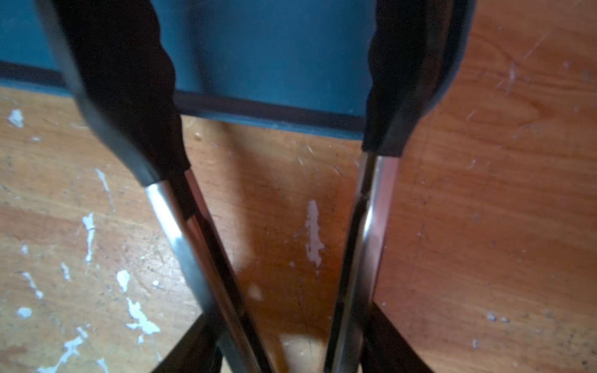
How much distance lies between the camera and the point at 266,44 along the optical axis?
0.084 meters

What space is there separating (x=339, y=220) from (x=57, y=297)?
138 millimetres

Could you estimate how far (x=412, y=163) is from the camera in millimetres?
93

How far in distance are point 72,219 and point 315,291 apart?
11.7cm

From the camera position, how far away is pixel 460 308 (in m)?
0.100

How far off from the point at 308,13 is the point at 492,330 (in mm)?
159

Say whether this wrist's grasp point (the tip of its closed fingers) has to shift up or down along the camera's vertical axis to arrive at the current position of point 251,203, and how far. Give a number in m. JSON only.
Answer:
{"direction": "up", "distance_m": 0.042}

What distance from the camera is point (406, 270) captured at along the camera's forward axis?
9.8 centimetres

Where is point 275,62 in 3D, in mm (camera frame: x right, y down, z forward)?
(-7, -45, 85)

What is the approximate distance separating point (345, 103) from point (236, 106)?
0.148 ft

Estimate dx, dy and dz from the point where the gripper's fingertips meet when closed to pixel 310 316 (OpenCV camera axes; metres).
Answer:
(0.008, 0.009, 0.005)

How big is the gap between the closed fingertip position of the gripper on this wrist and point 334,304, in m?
0.020

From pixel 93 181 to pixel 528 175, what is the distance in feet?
0.643

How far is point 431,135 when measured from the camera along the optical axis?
9.2 centimetres

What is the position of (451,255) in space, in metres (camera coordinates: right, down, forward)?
(0.074, 0.032, 0.097)

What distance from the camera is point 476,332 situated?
0.101m

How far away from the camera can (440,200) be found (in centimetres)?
9.5

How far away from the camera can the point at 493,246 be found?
0.097m

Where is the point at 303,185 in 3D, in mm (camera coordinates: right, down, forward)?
(5, 1, 94)

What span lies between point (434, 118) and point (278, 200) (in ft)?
0.249

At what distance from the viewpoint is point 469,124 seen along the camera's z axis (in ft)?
0.300

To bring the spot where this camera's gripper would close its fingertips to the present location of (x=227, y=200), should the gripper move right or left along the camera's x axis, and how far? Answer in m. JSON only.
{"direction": "left", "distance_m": 0.030}
